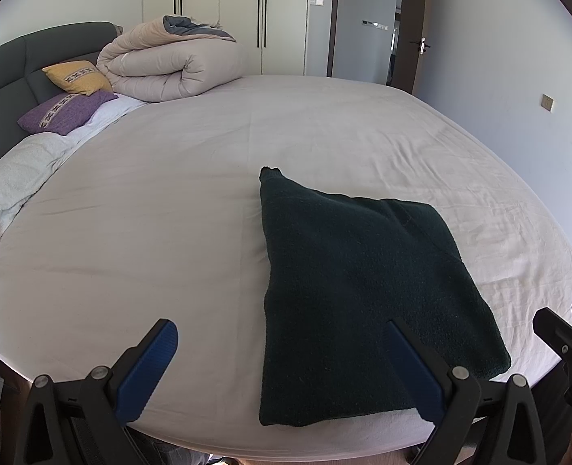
> At which pixel can you see a rolled beige duvet, and how far away, in m? Return JSON.
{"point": [173, 68], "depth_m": 0.890}
> how far away is the dark green fleece garment at (364, 287) from the camera in this shot
Report lengths in m. Return JSON.
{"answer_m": 0.247}
